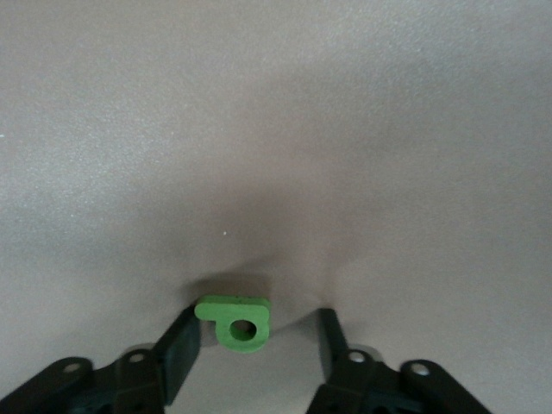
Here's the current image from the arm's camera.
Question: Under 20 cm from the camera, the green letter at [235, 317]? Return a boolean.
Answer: True

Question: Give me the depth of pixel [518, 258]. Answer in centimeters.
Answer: 14.4 cm.

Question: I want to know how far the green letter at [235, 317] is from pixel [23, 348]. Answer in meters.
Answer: 0.103 m.

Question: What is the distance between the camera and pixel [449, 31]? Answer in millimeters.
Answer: 123 mm.

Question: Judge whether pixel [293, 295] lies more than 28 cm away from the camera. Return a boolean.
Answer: False

